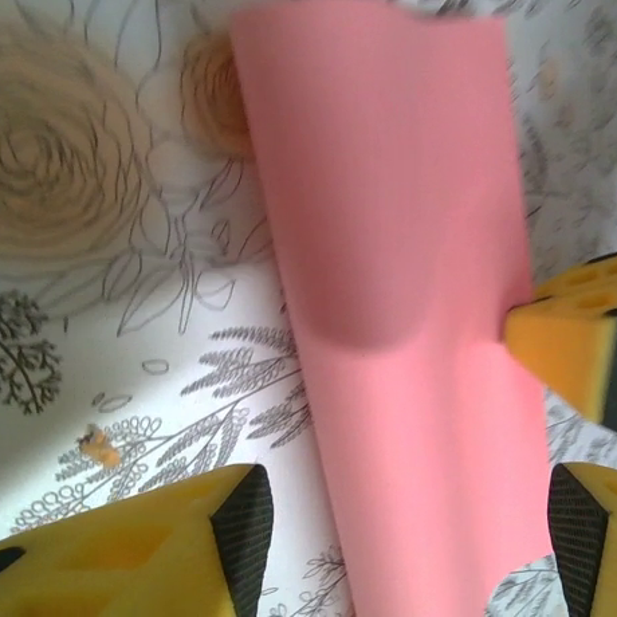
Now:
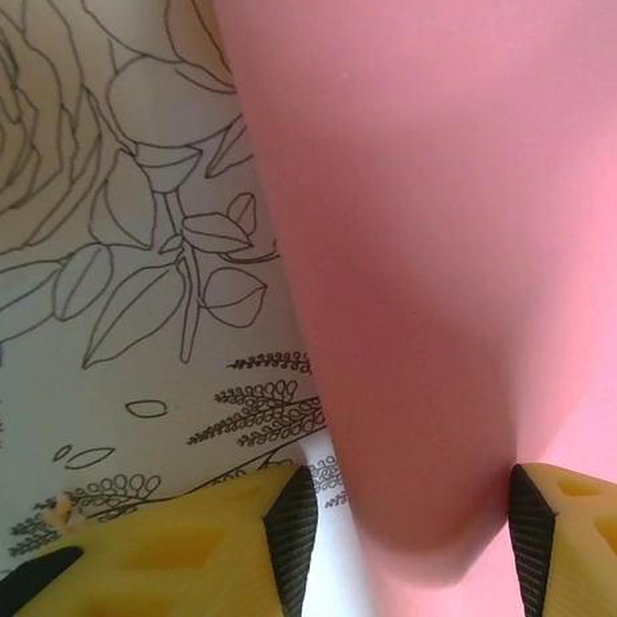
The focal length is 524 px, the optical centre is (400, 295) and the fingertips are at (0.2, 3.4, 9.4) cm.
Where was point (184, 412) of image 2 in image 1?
[179, 370]
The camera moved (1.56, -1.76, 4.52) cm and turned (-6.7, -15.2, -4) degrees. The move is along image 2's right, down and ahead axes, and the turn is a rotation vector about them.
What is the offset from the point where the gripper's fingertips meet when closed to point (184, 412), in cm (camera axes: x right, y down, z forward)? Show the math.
Same point in image 1: (179, 370)
Lens distortion: small
With the camera's turn undone = (179, 370) rotated by (6.7, 15.2, 4) degrees = (328, 295)
Parallax in x = 328 − 184 = 144 px
Pixels from centre = 328 − 400 = -72 px
Depth = (focal length × move right − pixels from centre × move ahead) / parallax = (524 × 1.56 − (-72) × 4.52) / 144 = (817.44 − (-325.44)) / 144 = 1142.88 / 144 = 7.9 cm
Right of the camera = (x − centre x) × depth / focal length = (184 − 400) × 7.9 / 524 = -3.3 cm
Down from the camera = (y − centre y) × depth / focal length = (412 − 295) × 7.9 / 524 = 1.8 cm
Offset = (right, down, depth) − fingertips = (-3.3, 1.8, 7.9) − (0.2, 3.4, 9.4) = (-3.5, -1.6, -1.5) cm
Between the fingers? no
